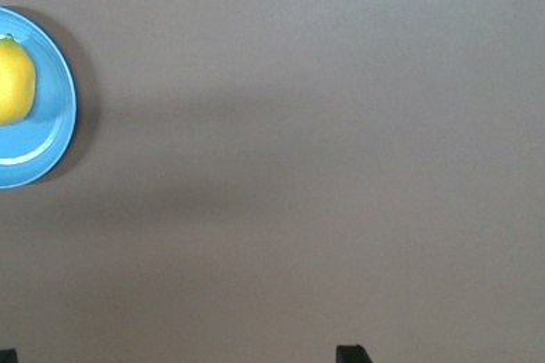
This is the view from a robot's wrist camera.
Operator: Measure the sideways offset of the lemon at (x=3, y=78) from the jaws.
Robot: 19.3 cm left to line up with the lemon at (x=3, y=78).
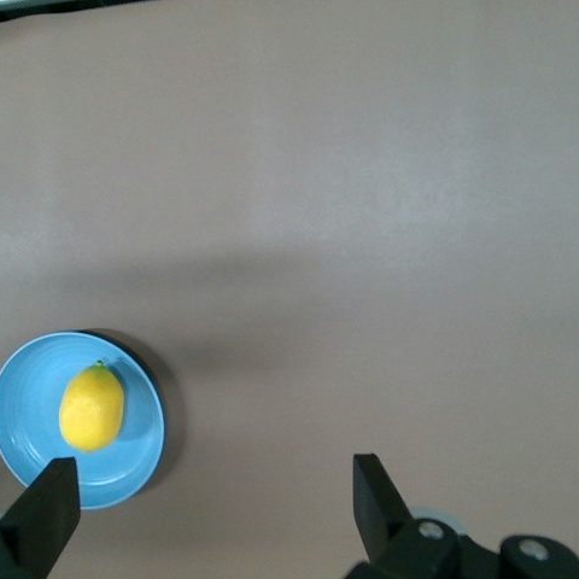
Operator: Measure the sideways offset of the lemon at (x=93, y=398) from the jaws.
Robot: 13.7 cm left to line up with the lemon at (x=93, y=398).
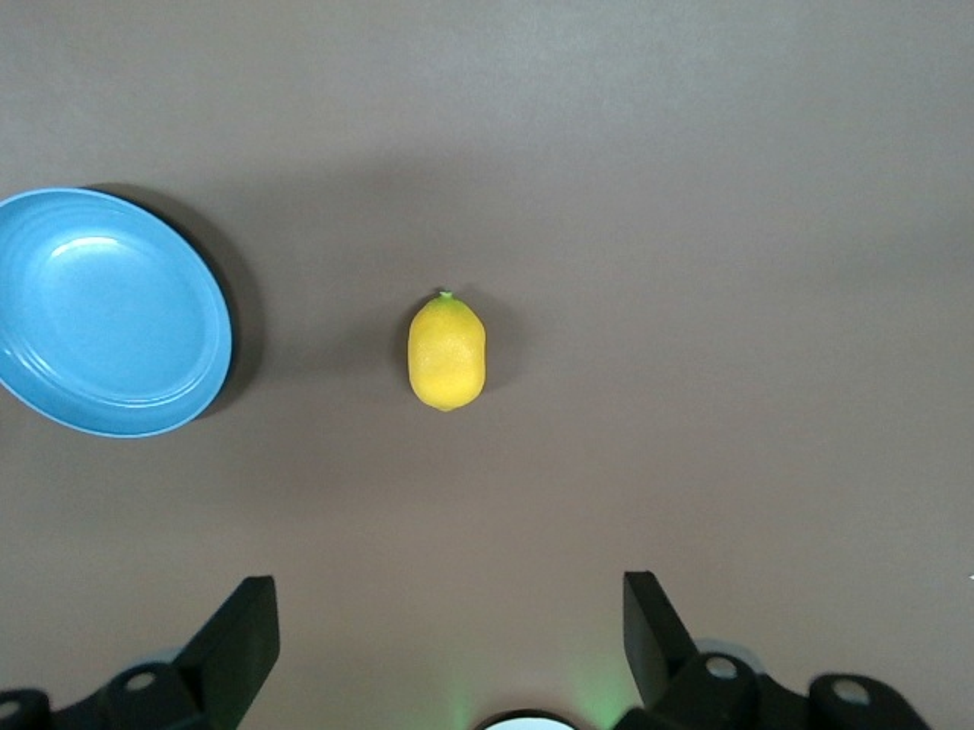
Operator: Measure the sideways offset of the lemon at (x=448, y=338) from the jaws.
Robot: 1.7 cm left to line up with the lemon at (x=448, y=338).
